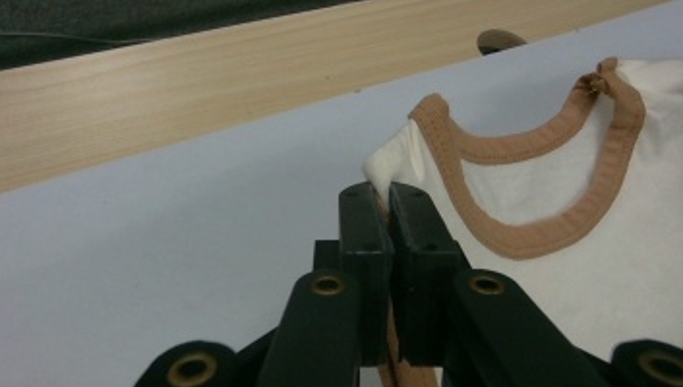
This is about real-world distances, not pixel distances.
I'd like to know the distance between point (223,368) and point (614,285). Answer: about 6.9 in
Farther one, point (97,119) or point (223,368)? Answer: point (97,119)
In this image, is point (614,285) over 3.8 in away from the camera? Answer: yes
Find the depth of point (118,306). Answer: about 6.6 in
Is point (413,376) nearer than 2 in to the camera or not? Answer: no
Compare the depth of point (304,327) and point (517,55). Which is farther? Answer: point (517,55)
